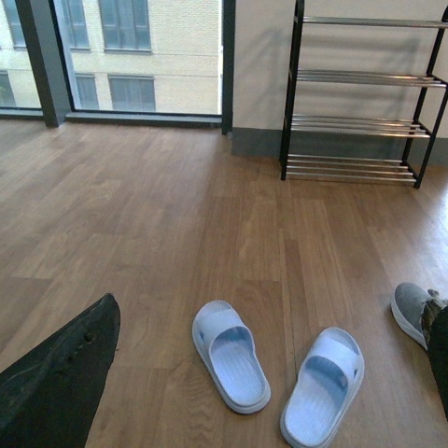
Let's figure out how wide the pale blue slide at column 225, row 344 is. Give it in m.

0.091

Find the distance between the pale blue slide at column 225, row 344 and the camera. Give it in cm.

66.3

